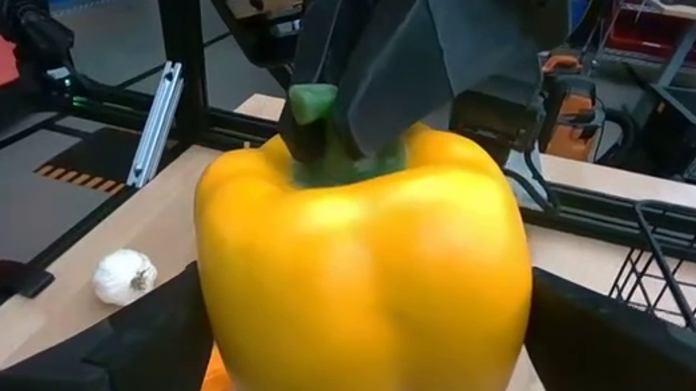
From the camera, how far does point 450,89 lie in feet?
0.346

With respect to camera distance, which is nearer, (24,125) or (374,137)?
(374,137)

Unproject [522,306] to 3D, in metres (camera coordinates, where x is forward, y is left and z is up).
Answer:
(0.087, -0.035, -0.022)

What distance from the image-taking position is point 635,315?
8.1 cm

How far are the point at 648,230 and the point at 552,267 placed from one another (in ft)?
0.369

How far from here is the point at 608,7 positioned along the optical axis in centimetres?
323.1

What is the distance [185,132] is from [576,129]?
1874mm

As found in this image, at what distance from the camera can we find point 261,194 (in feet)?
0.278

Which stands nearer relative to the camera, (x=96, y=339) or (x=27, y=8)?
(x=96, y=339)

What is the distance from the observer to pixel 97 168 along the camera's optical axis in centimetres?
187.7

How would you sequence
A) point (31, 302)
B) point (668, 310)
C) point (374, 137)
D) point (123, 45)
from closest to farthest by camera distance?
point (374, 137), point (31, 302), point (668, 310), point (123, 45)

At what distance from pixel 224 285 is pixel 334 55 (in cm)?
5.7

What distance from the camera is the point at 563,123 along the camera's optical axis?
188.2 cm

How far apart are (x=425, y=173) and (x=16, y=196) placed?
2.078 meters

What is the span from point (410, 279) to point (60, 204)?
77.08 inches

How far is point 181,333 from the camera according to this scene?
0.269ft

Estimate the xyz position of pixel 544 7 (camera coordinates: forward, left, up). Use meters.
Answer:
(0.115, -0.051, 0.049)

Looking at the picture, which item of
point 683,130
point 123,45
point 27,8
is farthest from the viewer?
point 123,45

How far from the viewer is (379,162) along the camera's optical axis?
0.316 ft

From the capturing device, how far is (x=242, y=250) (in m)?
0.077

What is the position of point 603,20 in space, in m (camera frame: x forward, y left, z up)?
(3.298, -1.898, 1.301)

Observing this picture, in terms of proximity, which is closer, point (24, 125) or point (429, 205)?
point (429, 205)

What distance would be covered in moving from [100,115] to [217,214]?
1.988 ft
